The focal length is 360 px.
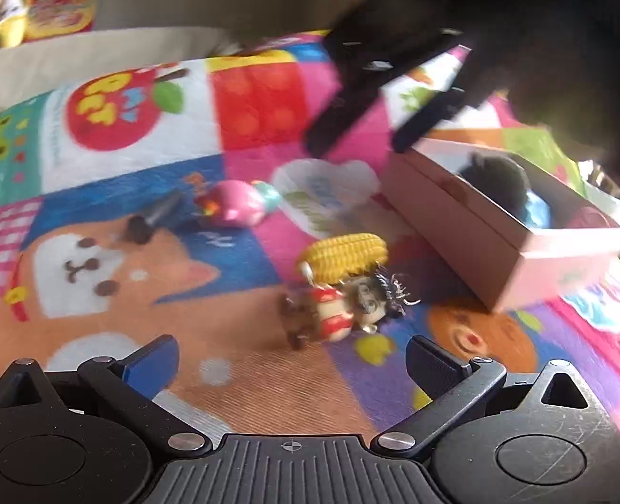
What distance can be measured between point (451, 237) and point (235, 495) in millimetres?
264

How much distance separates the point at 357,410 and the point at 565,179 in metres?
0.57

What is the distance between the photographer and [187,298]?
0.21 m

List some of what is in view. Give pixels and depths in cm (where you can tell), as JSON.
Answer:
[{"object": "small figurine", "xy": [340, 314]}, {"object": "toy corn cob", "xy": [344, 254]}, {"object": "patterned mat", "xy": [123, 161], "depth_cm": 31.9}, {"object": "pink box", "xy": [480, 233], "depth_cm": 24.0}]

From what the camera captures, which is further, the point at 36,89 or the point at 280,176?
the point at 36,89

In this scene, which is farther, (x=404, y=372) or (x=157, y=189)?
(x=157, y=189)

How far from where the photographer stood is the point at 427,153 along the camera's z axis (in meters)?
0.37

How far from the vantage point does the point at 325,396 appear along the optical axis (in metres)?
0.16

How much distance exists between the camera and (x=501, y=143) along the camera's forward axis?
1.490 ft

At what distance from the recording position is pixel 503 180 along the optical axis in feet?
0.93

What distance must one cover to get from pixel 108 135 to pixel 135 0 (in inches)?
34.80

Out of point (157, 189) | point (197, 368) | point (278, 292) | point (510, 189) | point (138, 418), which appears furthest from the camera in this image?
point (157, 189)

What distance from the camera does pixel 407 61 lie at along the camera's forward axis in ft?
0.39

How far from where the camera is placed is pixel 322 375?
0.17 meters

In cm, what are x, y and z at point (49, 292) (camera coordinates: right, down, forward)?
(-17.0, 2.7, 18.8)

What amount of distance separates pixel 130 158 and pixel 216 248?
0.16 meters

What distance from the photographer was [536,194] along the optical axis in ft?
1.21

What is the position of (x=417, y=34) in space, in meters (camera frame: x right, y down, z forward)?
(0.040, -0.078, 0.107)
